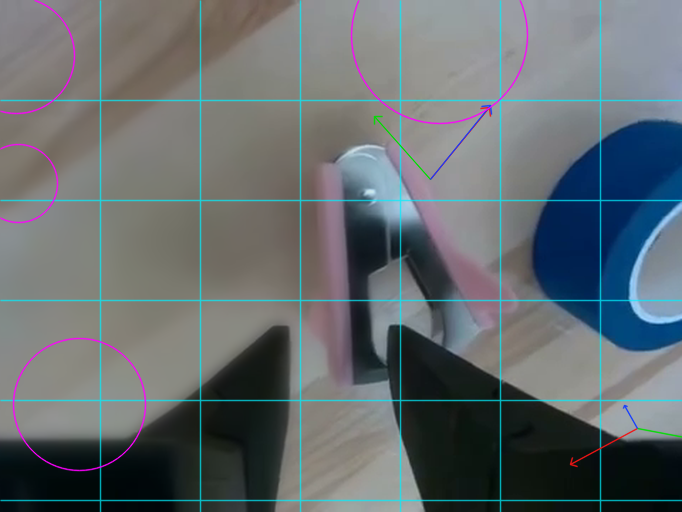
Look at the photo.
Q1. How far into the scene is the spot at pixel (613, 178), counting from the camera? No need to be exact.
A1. About 12 cm from the camera.

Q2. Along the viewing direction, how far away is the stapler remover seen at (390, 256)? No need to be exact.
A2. It's roughly 11 cm from the lens.

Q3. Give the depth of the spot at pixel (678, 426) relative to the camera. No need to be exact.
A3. Roughly 22 cm.

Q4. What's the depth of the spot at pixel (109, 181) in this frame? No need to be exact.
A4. Close to 9 cm.

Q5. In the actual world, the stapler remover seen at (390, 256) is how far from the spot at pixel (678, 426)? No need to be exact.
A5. The distance is about 20 cm.

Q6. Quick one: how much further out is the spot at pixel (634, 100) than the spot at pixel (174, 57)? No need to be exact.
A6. by 4 cm

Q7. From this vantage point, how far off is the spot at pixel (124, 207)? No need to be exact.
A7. That's 10 cm.

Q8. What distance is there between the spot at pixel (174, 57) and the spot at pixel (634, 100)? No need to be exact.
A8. Straight line: 12 cm.

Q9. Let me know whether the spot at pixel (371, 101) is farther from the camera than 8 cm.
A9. yes

